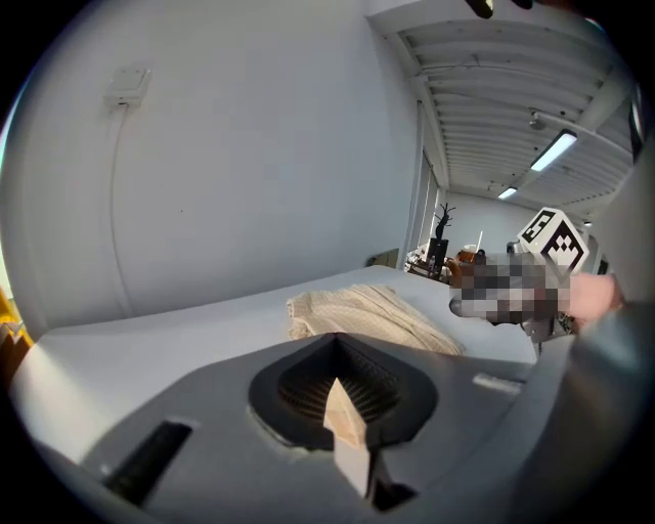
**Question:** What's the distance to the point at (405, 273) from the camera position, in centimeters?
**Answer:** The point at (405, 273) appears at a camera distance of 60.9 centimeters.

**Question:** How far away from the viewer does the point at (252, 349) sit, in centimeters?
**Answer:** In camera coordinates, the point at (252, 349) has a depth of 21.2 centimeters.

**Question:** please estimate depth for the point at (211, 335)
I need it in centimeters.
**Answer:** The camera sees the point at (211, 335) at a depth of 21.9 centimeters.

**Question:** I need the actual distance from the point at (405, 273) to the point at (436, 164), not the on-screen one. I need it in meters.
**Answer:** The real-world distance between the point at (405, 273) and the point at (436, 164) is approximately 3.332 meters.

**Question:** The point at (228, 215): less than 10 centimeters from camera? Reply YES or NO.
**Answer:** NO

